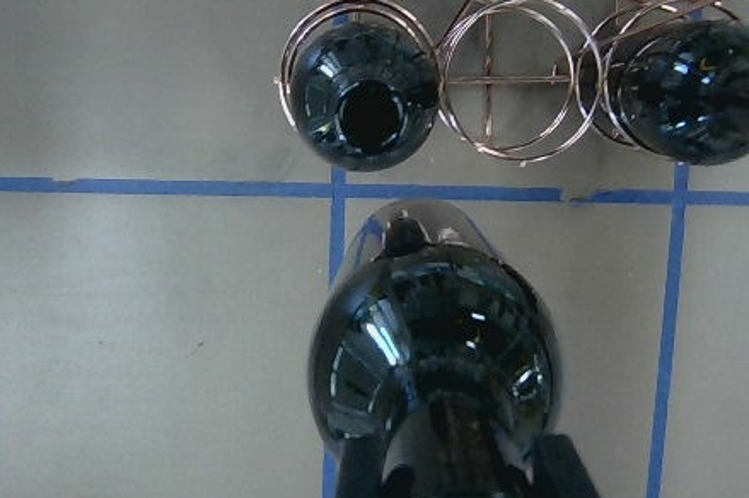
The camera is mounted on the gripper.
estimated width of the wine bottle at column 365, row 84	7.1 cm.
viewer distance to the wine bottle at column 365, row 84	27.6 cm.
